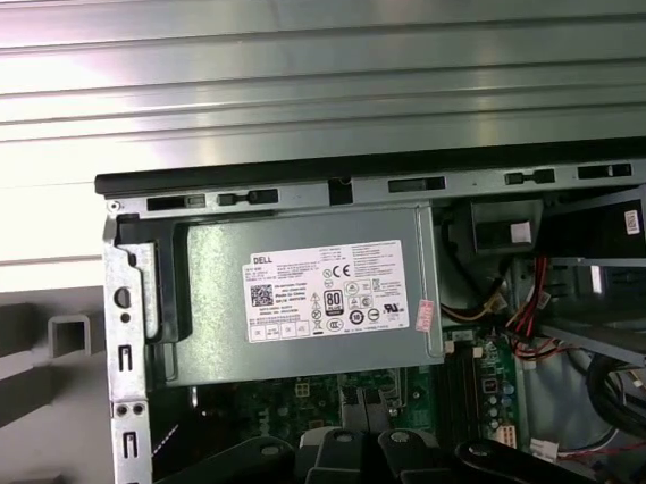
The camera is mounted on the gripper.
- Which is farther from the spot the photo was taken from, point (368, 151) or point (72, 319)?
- Point (368, 151).
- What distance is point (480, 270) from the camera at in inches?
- 14.4 inches.
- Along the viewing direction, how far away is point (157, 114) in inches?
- 14.9 inches.
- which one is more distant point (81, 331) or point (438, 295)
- Point (81, 331).
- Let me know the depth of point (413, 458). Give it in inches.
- 4.0 inches.
